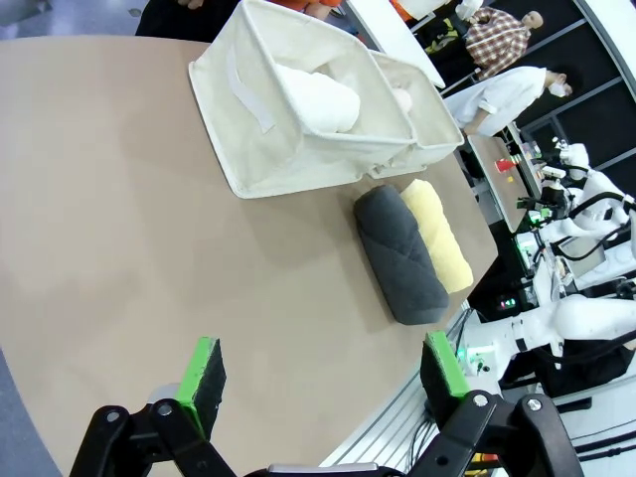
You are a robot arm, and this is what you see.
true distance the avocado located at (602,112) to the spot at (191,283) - Avocado not visible
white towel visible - YES
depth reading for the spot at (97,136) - 13 inches
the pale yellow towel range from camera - 25 inches
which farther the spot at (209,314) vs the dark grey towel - The dark grey towel
